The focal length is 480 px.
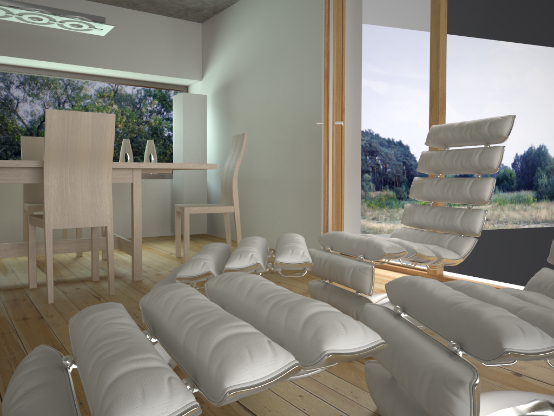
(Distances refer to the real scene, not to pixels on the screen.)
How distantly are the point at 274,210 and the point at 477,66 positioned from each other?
217 cm

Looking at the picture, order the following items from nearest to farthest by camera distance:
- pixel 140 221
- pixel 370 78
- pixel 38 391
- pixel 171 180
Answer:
pixel 38 391
pixel 140 221
pixel 171 180
pixel 370 78

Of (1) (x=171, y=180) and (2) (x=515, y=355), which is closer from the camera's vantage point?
(2) (x=515, y=355)

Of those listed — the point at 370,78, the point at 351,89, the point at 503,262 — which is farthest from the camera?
the point at 370,78

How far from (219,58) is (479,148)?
3.53 meters

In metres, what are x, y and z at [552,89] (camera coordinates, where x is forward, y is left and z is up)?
(2.52, -1.45, 0.54)

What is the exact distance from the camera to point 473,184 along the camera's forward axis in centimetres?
230

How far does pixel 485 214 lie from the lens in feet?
7.31

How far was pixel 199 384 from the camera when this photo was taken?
77cm

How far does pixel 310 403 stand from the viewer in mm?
1421

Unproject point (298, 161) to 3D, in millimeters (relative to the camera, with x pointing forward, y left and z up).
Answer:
(4092, -187, 272)

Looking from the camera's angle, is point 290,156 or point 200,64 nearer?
point 290,156

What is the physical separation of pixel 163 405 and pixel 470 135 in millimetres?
2223

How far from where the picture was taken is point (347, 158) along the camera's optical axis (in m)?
4.00

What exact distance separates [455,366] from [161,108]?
5329 mm

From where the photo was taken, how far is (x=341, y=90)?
3802 millimetres

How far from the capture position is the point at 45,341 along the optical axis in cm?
195

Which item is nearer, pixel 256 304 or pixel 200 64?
pixel 256 304

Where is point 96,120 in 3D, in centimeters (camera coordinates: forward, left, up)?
(260, 98, 40)

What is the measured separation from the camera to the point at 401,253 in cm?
203

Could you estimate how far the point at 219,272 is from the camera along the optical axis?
1.67 meters

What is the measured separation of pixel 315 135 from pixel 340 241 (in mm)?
1741

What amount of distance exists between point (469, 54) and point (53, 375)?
9.26 ft
